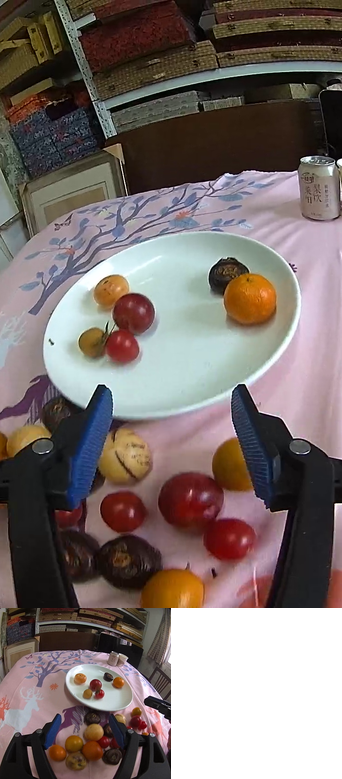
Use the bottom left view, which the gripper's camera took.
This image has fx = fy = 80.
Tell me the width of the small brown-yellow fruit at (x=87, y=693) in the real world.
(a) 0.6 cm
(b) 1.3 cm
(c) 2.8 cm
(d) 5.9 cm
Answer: (c)
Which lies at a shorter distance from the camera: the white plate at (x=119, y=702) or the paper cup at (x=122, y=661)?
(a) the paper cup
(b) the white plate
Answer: (b)
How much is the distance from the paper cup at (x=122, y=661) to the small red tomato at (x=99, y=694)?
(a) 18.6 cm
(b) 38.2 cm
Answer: (b)
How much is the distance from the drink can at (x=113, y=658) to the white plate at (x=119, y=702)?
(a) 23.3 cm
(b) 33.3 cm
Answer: (b)
